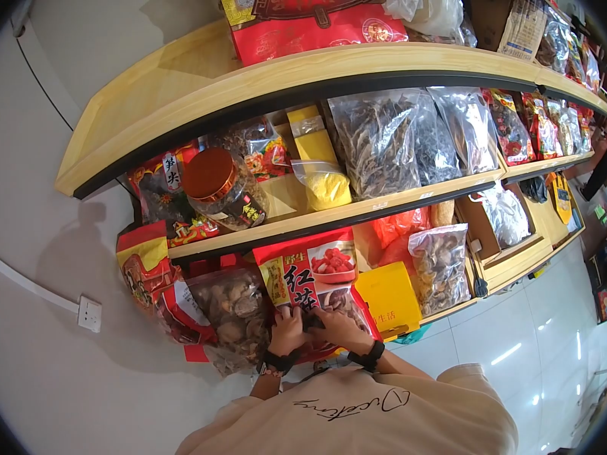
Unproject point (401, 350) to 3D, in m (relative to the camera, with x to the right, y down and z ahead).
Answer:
(0.592, 0.742, 1.173)

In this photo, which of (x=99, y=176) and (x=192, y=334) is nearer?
(x=99, y=176)

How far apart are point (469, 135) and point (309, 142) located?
46.9cm

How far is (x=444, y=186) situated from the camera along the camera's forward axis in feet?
1.790

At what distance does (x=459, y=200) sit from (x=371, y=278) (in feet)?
1.963

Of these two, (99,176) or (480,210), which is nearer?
(99,176)

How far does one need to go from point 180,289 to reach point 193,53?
0.640m

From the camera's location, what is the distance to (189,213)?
1.935 feet

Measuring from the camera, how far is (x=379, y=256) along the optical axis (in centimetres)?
91.2

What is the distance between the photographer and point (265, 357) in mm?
413

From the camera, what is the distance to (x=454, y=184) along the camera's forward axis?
54.7cm

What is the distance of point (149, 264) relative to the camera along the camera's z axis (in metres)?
0.482

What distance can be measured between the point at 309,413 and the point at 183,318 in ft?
1.510

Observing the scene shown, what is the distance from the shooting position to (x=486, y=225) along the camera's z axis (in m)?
0.711

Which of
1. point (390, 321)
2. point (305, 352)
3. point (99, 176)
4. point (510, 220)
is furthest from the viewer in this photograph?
point (510, 220)

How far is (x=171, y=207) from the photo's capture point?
0.583 meters

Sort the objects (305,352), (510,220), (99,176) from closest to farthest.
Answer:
(99,176) < (305,352) < (510,220)

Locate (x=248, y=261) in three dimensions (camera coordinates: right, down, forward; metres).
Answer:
(-0.174, 0.109, 0.717)

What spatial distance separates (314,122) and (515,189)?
97.2cm

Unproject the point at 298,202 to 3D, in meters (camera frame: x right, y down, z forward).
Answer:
(-0.014, -0.067, 0.630)

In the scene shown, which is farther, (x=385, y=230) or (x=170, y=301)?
(x=385, y=230)

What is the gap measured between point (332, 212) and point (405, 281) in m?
0.285

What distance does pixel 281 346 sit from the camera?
43.0 cm
